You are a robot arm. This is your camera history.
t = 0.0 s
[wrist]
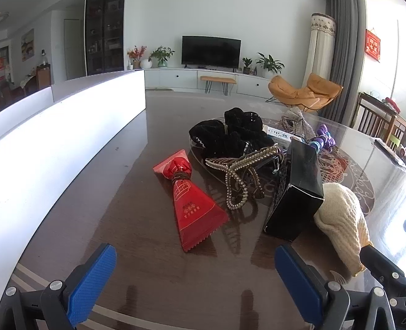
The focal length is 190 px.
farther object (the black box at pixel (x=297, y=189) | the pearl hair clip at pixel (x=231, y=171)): The pearl hair clip.
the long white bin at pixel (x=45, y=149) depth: 5.9 inches.
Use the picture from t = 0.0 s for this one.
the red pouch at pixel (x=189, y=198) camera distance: 6.5 inches.
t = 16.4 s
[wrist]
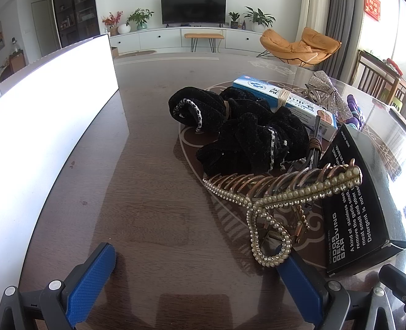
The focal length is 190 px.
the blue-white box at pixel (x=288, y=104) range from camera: 7.9 inches.
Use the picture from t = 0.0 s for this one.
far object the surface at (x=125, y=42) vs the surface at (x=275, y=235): The surface at (x=125, y=42).
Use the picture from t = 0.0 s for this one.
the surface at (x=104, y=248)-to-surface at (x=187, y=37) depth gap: 92.8 inches.
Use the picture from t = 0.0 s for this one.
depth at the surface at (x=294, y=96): 70.0 inches.
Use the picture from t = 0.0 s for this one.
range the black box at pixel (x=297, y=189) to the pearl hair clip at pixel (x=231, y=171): 2.7 inches.
